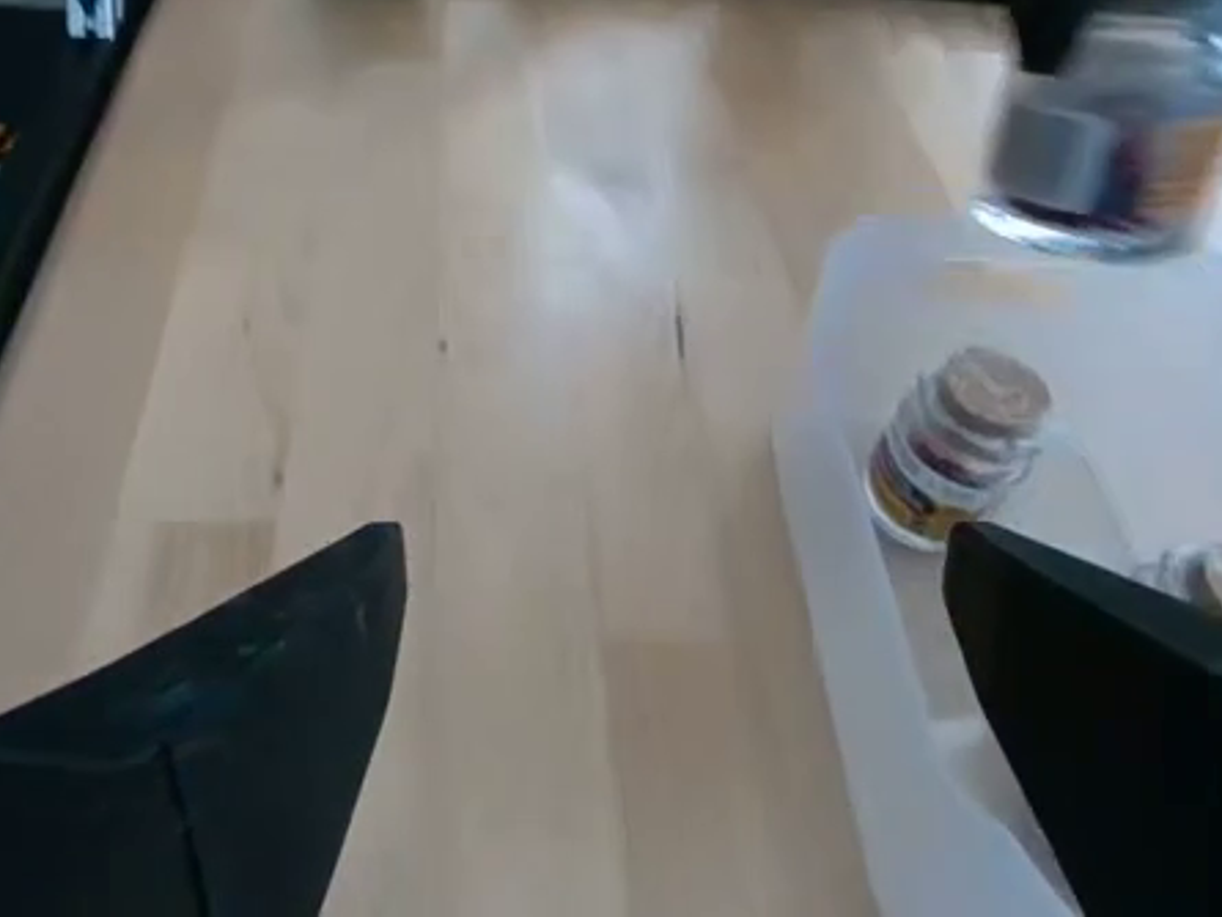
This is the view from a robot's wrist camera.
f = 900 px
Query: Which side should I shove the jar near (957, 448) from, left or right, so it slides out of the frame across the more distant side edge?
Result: right
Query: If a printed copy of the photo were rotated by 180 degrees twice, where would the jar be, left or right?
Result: right
